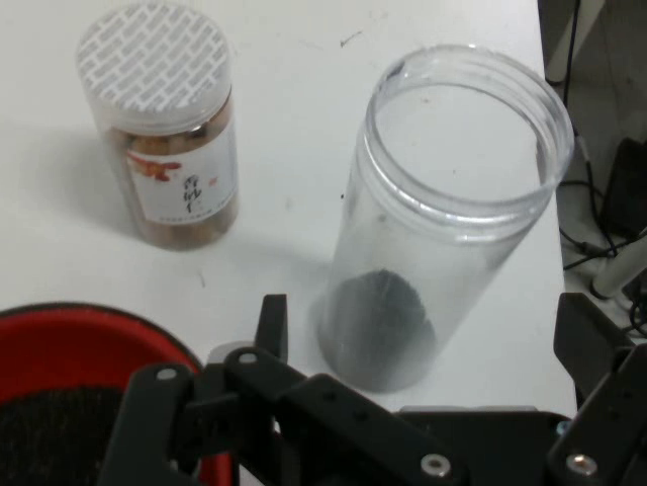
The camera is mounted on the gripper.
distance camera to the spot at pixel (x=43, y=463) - 10.2 in
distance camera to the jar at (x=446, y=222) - 7.1 in
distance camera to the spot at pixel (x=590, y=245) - 40.0 in
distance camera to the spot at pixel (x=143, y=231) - 13.4 in
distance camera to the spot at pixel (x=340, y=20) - 17.9 in
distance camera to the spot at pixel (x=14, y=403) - 11.0 in
